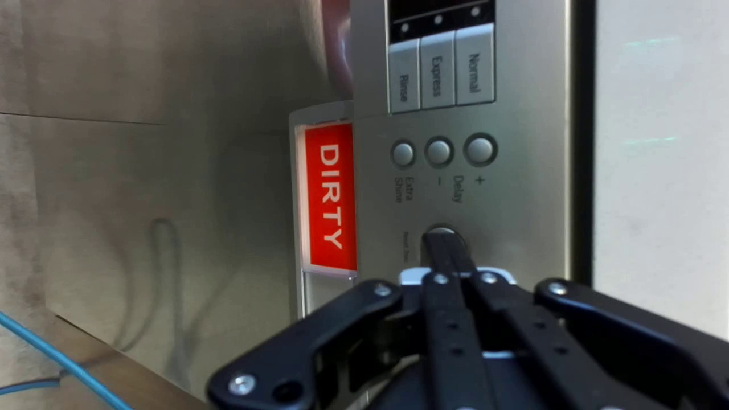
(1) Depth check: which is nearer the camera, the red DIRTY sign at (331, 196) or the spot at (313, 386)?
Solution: the spot at (313, 386)
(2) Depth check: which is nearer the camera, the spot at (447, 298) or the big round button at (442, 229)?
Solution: the spot at (447, 298)
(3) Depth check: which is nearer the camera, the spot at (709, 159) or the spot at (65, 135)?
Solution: the spot at (709, 159)
